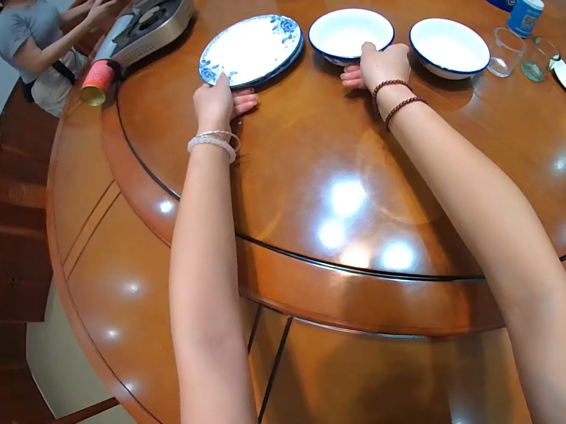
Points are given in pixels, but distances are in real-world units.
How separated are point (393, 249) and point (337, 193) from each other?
0.278 ft

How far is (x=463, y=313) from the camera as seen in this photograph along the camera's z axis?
22.2 centimetres

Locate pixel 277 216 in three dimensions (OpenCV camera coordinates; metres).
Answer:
(-0.006, 0.004, 0.304)

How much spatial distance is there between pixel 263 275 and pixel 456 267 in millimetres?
210

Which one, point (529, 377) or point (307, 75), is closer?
point (529, 377)

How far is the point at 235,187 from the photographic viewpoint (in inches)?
12.99

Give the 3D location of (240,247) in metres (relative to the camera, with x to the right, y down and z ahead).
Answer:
(-0.050, 0.040, 0.310)

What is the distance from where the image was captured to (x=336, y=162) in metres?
0.299

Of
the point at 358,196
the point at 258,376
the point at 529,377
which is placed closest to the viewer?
the point at 529,377

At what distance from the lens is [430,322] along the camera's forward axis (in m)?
0.231

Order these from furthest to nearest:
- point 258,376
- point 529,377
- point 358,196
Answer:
point 258,376 > point 358,196 > point 529,377

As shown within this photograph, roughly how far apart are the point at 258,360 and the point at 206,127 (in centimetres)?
30.9

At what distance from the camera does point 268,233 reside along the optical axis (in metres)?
0.303

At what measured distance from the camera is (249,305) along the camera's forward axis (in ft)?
1.176

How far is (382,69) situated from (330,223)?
172mm

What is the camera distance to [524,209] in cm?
12.8

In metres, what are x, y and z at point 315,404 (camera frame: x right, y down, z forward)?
(0.031, 0.263, 0.301)

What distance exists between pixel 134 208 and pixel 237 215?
182mm

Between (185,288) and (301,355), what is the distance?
0.210 m

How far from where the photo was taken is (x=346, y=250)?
27.2cm

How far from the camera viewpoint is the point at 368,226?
272mm

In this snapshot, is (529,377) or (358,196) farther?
(358,196)
